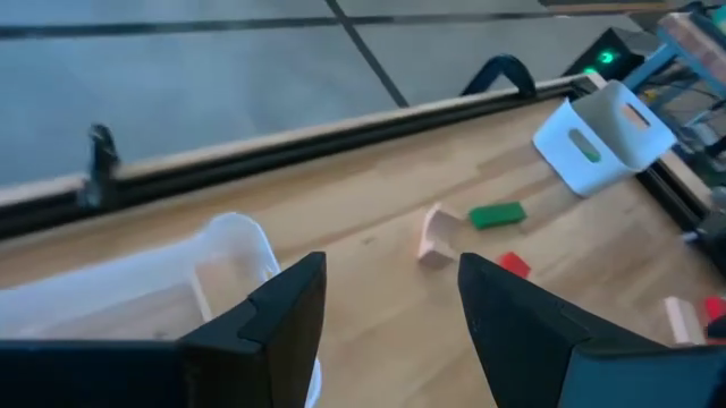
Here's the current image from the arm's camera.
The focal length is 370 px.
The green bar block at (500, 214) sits 38 cm from the gripper's fingertips.
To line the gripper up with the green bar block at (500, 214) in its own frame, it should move 15 cm right and 11 cm down.
